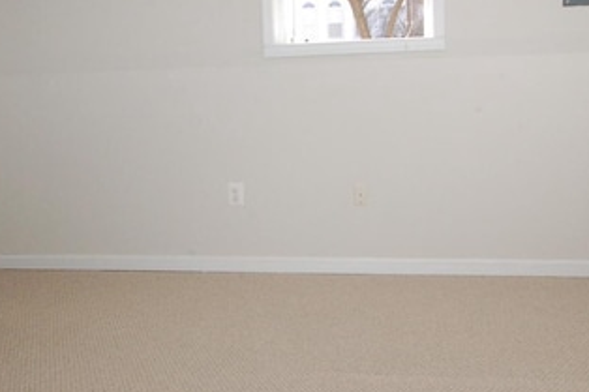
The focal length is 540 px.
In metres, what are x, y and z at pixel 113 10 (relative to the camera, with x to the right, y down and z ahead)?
(-1.10, -1.14, 3.23)

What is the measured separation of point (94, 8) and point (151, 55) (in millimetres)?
459

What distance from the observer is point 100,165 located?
11.0 ft

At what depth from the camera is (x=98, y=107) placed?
328cm

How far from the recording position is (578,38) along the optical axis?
2737 millimetres

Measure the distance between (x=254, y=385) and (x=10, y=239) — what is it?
90.8 inches

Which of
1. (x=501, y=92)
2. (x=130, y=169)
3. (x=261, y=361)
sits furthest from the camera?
(x=130, y=169)

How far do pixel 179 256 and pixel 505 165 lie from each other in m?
1.96

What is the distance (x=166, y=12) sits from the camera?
3164 mm

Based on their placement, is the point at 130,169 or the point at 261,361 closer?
the point at 261,361

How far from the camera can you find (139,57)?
325cm

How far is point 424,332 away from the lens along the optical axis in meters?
2.31

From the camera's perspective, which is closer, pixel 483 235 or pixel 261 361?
pixel 261 361

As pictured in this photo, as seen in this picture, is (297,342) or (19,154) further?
(19,154)

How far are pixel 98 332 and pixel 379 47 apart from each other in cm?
200

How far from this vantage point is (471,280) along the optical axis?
2914 millimetres

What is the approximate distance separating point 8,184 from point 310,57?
205cm

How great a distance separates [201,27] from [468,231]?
195 centimetres

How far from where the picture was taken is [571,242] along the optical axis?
113 inches

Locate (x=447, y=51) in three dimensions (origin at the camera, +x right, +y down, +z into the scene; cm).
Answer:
(86, -82, 289)

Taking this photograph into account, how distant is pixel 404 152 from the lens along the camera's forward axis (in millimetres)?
2981

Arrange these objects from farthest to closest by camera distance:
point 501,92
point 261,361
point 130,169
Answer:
point 130,169 > point 501,92 > point 261,361

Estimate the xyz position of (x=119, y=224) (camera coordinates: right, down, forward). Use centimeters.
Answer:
(-105, 15, 338)
